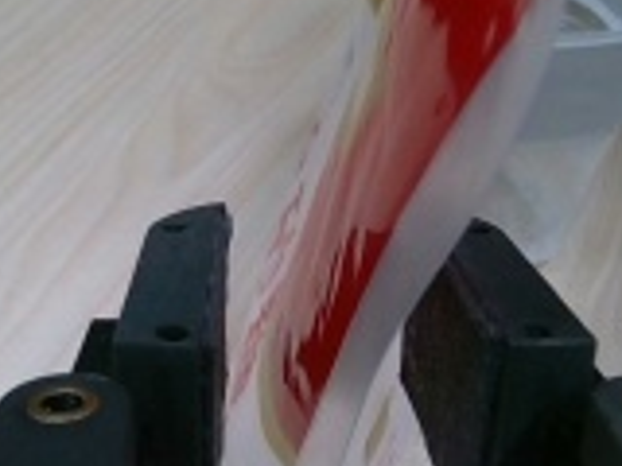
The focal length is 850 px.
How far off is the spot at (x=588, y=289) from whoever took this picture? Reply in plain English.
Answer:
The spot at (x=588, y=289) lies at roughly 32 centimetres from the camera.
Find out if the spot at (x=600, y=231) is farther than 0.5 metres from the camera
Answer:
No
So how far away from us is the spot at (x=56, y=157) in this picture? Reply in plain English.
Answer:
The z-distance from the camera to the spot at (x=56, y=157) is 34 centimetres.
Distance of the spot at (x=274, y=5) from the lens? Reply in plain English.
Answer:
The spot at (x=274, y=5) has a depth from the camera of 44 centimetres.
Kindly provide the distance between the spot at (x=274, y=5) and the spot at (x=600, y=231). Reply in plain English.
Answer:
Measured in 3D, the distance from the spot at (x=274, y=5) to the spot at (x=600, y=231) is 20 centimetres.
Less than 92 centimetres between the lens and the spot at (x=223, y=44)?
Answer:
Yes
